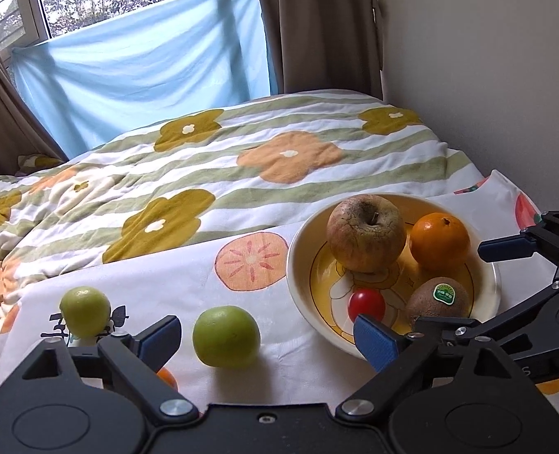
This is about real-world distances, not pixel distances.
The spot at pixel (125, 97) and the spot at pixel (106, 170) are 0.586 m apart.
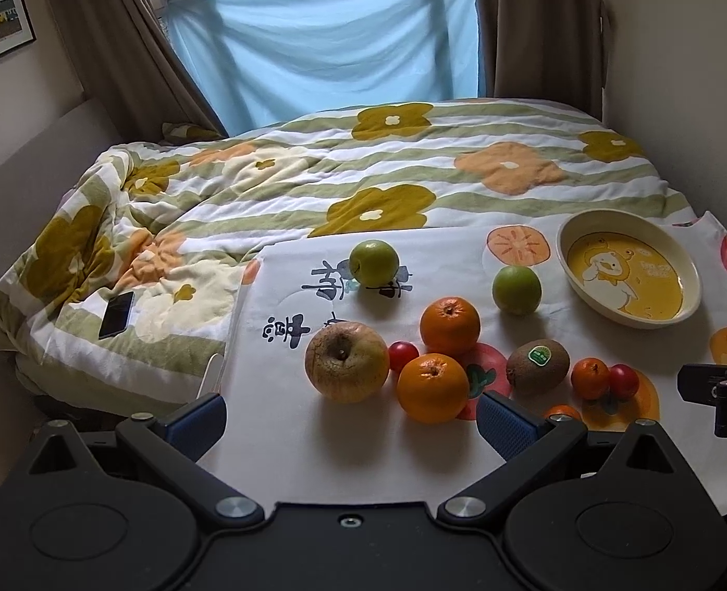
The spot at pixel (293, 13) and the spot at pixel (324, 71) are 0.304 m apart.
